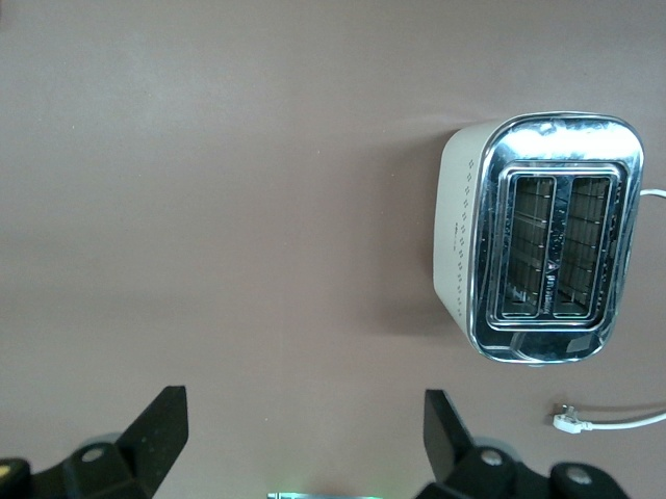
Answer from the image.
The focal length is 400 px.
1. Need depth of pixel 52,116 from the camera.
531mm
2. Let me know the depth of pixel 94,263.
576mm
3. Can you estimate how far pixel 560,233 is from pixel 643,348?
369mm
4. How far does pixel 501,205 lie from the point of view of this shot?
377mm
